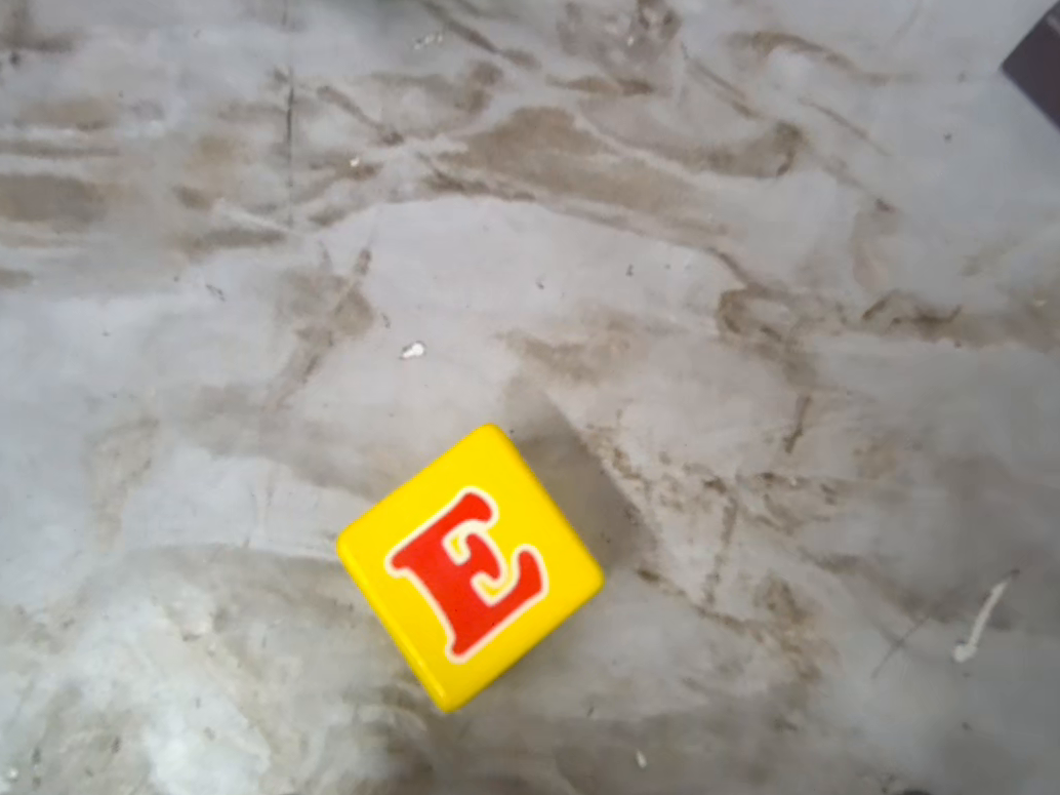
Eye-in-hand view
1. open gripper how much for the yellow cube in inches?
1.1 inches
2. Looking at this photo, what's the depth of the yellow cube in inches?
3.9 inches
